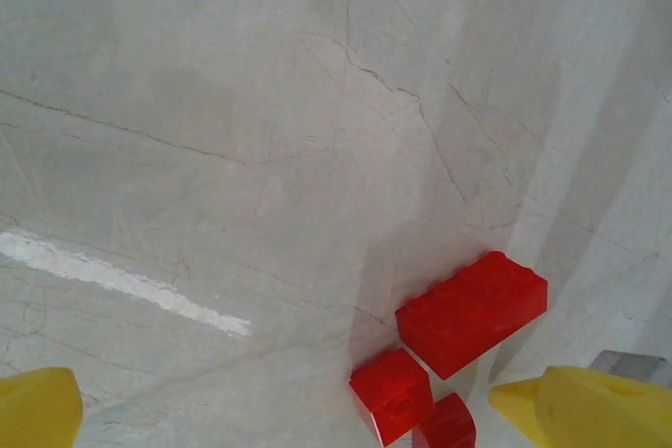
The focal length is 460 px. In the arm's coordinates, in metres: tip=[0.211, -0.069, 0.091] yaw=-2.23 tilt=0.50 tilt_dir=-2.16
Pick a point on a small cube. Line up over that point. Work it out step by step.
Small cube: at (444, 442)
Spot straight below the gripper: (197, 241)
Error right in the image ≈ 0.109 m
Error up in the image ≈ -0.132 m
Image right, in the arm's axes = (cos(yaw), sin(yaw)) = (cos(-2.23), sin(-2.23)) = (-0.612, -0.790)
Image up, in the arm's axes = (-sin(yaw), cos(yaw)) = (0.790, -0.612)
Move = error right × image right + error up × image up = 0.109 × (-0.612, -0.790) + (-0.132) × (0.790, -0.612) = (-0.171, -0.005) m
New position = tip + move = (0.211, -0.069) + (-0.171, -0.005) = (0.040, -0.074) m
Distance to move = √((-0.171)² + (-0.005)²) = 0.171 m
Lined up before moving (within 0.02 m)? 0.171 ≥ 0.02, so no
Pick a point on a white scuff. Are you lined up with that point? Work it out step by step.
White scuff: at (40, 254)
Spot straight below the gripper: (197, 241)
Error right in the image ≈ -0.046 m
Error up in the image ≈ 0.007 m, ignoring height (the point only appears below the landing spot because of the viewpoint)
Image right, in the arm's axes = (cos(yaw), sin(yaw)) = (cos(-2.23), sin(-2.23)) = (-0.612, -0.790)
Image up, in the arm's axes = (-sin(yaw), cos(yaw)) = (0.790, -0.612)
Move = error right × image right + error up × image up = -0.046 × (-0.612, -0.790) + 0.007 × (0.790, -0.612) = (0.034, 0.032) m
New position = tip + move = (0.211, -0.069) + (0.034, 0.032) = (0.245, -0.037) m
Distance to move = √(0.034² + 0.032²) = 0.047 m
Lined up (within 0.02 m)? 0.047 ≥ 0.02, so no
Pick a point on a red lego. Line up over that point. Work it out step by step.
Red lego: at (472, 310)
Spot straight below the gripper: (197, 241)
Error right in the image ≈ 0.113 m
Error up in the image ≈ -0.051 m
Image right, in the arm's axes = (cos(yaw), sin(yaw)) = (cos(-2.23), sin(-2.23)) = (-0.612, -0.790)
Image up, in the arm's axes = (-sin(yaw), cos(yaw)) = (0.790, -0.612)
Move = error right × image right + error up × image up = 0.113 × (-0.612, -0.790) + (-0.051) × (0.790, -0.612) = (-0.109, -0.058) m
New position = tip + move = (0.211, -0.069) + (-0.109, -0.058) = (0.102, -0.127) m
Distance to move = √((-0.109)² + (-0.058)²) = 0.123 m
Lined up before moving (within 0.02 m)? 0.123 ≥ 0.02, so no
